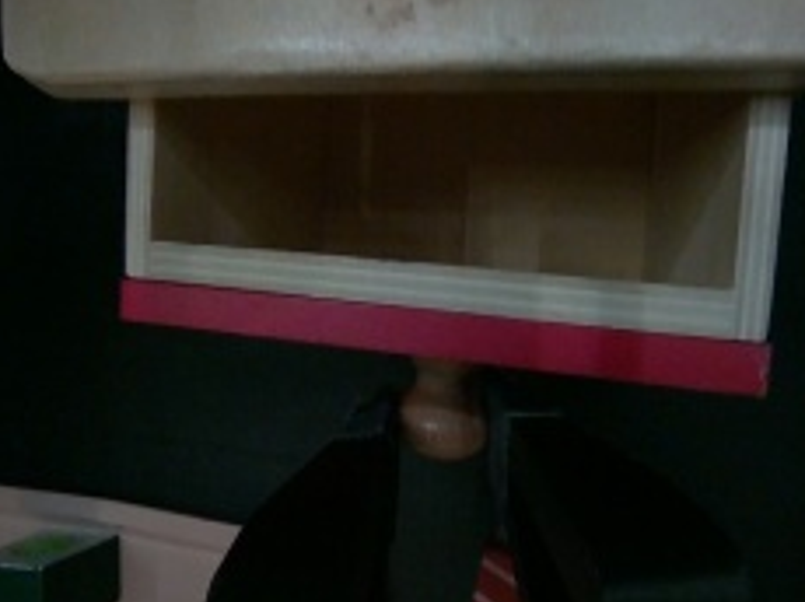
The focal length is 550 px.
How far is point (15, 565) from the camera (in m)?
0.188
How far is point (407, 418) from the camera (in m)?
0.131
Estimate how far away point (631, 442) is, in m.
0.183
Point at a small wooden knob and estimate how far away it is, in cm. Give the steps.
Pixel: (435, 421)
Opposite edges: (400, 411), (481, 411)
Apparent size = 481 - 400 = 81 px
Physical size ~ 1.9 cm
Distance from the camera = focal length * physical size / apparent size = 550 * 1.9 / 81 = 12.9 cm
